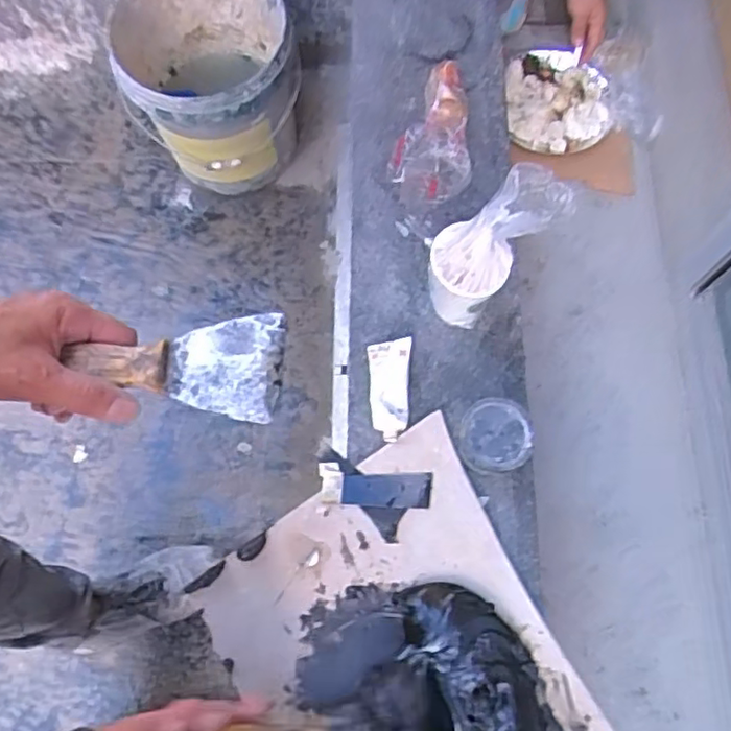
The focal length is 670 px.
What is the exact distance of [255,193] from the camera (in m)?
1.40

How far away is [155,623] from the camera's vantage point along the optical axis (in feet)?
3.52

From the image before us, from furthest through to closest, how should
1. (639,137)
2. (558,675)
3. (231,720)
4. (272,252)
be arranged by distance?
(272,252) → (639,137) → (558,675) → (231,720)

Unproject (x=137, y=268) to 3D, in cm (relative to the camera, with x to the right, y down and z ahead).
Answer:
(-45.6, -19.3, 133.1)

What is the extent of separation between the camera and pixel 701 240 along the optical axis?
1.01 metres

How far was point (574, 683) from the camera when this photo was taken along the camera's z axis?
1.834ft

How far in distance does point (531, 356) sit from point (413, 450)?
18.85 inches

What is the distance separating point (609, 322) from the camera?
108.0 cm

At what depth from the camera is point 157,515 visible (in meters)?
1.19

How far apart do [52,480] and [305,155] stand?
32.65 inches

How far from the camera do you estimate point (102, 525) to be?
3.897 feet

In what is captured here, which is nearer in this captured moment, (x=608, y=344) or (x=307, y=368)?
(x=608, y=344)

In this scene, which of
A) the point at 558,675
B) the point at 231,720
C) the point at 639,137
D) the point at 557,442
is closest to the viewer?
the point at 231,720

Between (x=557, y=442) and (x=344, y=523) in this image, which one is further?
(x=557, y=442)

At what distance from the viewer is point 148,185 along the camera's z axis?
1.43m

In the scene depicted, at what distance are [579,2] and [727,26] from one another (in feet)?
0.87

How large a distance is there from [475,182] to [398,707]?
512 millimetres

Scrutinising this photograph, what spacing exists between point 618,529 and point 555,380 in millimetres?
236

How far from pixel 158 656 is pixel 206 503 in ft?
0.85

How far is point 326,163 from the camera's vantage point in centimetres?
142.8

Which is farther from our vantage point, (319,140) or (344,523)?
(319,140)

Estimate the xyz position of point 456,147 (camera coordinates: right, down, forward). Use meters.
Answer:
(0.093, -0.221, 0.678)

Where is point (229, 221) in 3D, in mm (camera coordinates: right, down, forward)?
(-285, -300, 1391)
